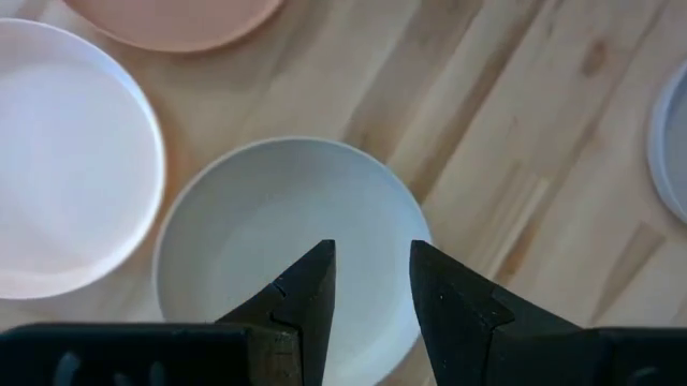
Looking through the camera, pixel (327, 193) is about 0.276 m away.
Pixel (236, 131) sits 0.265 m from the camera.
In this image, the depth of pixel (73, 262) is roughly 0.257 m.
As the crow flies, pixel (236, 131) to pixel (327, 193) is 0.085 m.
Pixel (73, 262) lies at a distance from pixel (470, 146) of about 0.322 m.
The distance from pixel (350, 31) to pixel (87, 295) is 0.285 m.
